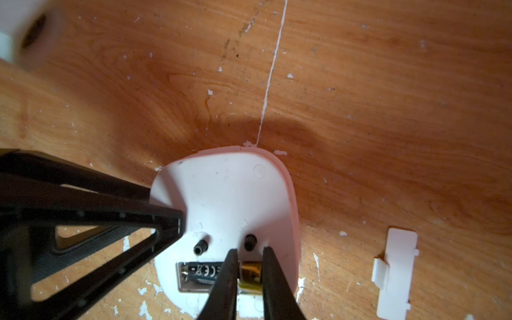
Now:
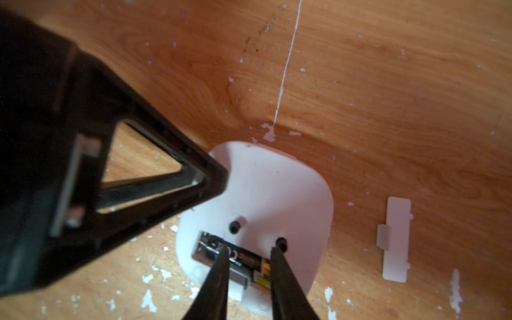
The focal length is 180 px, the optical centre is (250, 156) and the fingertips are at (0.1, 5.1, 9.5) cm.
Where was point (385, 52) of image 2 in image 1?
[397, 46]
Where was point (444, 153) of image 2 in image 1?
[470, 177]
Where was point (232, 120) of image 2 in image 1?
[213, 139]
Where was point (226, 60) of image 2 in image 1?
[203, 70]
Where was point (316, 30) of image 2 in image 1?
[307, 24]
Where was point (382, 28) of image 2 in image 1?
[395, 12]
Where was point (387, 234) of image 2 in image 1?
[385, 269]
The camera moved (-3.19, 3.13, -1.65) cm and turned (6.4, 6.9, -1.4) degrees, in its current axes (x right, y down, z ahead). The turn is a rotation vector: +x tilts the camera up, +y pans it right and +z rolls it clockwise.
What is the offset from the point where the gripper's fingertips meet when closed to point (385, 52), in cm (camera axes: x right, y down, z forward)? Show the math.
In image 1: (397, 46)
Lens distortion: small
Corrected for the turn = (397, 46) rotated by (-6.4, -6.9, 1.4) degrees = (359, 82)
Disparity in y = 82 - 52 = 30 px
Pixels from centre = 82 - 156 = -74 px
Depth = (focal length * move down - pixels from centre * move ahead) / disparity = (180 * 3.13 - (-74) * (-1.65)) / 30 = (563.4 - 122.1) / 30 = 441.3 / 30 = 14.7 cm
Right of the camera ≈ 11.1 cm
Down from the camera ≈ -7.9 cm
Offset = (right, down, depth) - fingertips = (11.1, -7.9, 14.7) - (0.1, 5.1, 9.5) = (11.0, -13.0, 5.2) cm
Is that point where the fingertips would close? no
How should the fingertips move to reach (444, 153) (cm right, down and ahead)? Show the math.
In image 1: (470, 177)
Lens distortion: small
Corrected for the turn = (470, 177) rotated by (-6.4, -6.9, 1.4) degrees = (425, 198)
Disparity in y = 198 - 153 = 45 px
Pixels from centre = 198 - 156 = 42 px
Depth = (focal length * move down - pixels from centre * move ahead) / disparity = (180 * 3.13 - 42 * (-1.65)) / 45 = (563.4 - (-69.3)) / 45 = 632.7 / 45 = 14.1 cm
Right of the camera = (x - centre x) * depth / focal length = (444 - 250) * 14.1 / 180 = 15.2 cm
Down from the camera = (y - centre y) * depth / focal length = (153 - 156) * 14.1 / 180 = -0.2 cm
Offset = (right, down, depth) - fingertips = (15.2, -0.2, 14.1) - (0.1, 5.1, 9.5) = (15.1, -5.3, 4.6) cm
Is that point where the fingertips would close? no
